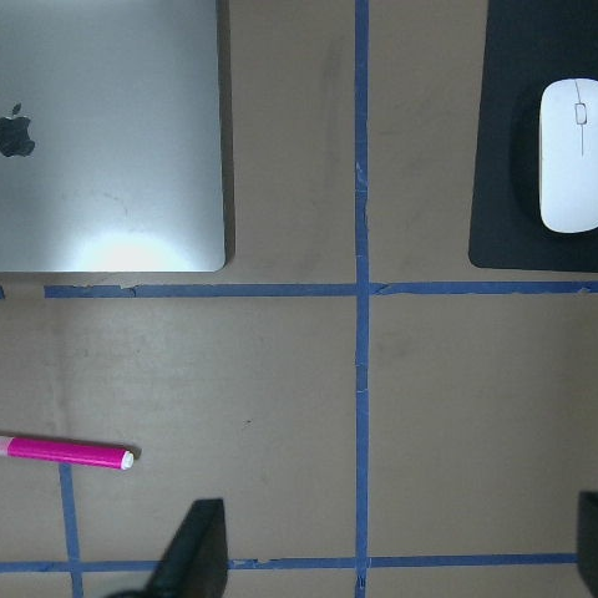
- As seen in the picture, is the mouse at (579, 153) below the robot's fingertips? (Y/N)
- N
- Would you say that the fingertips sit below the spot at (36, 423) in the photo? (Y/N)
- Y
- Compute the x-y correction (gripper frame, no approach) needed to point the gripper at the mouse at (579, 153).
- right: 15.0 centimeters, up: 13.9 centimeters
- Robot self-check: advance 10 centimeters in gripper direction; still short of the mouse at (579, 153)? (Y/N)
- Y
